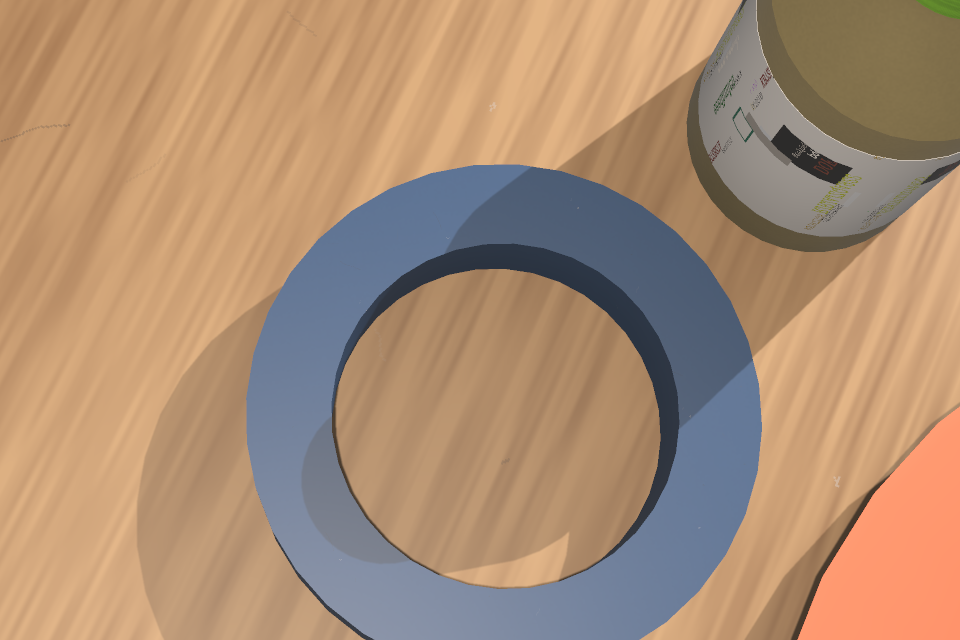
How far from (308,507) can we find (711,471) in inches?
3.45

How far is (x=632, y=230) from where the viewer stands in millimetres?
408

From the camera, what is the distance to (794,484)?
1.390 ft

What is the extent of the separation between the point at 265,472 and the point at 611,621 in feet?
0.264

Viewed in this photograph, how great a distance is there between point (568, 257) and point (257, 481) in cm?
8.4

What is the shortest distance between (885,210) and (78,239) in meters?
0.183

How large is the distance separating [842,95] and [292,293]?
0.127 m

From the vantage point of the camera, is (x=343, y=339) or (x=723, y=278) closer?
(x=343, y=339)

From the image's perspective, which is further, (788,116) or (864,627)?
(864,627)

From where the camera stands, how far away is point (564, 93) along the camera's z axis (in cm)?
43.9

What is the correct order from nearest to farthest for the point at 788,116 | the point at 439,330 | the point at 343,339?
the point at 788,116, the point at 343,339, the point at 439,330

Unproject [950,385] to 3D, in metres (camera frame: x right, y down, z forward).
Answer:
(0.111, 0.015, 0.432)

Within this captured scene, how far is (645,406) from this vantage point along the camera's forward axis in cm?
42.5

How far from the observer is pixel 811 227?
415mm

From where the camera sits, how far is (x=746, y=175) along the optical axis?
0.408m

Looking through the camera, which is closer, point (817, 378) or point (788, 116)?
point (788, 116)

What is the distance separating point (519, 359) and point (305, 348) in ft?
0.179

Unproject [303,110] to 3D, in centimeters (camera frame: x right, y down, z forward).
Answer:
(-4.2, -5.0, 43.3)

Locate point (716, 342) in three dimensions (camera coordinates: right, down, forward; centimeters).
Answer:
(5.2, 0.5, 40.5)

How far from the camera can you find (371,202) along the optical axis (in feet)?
1.329

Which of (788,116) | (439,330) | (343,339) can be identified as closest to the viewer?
(788,116)

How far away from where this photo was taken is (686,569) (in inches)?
15.50

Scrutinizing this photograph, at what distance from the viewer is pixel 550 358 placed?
1.396ft
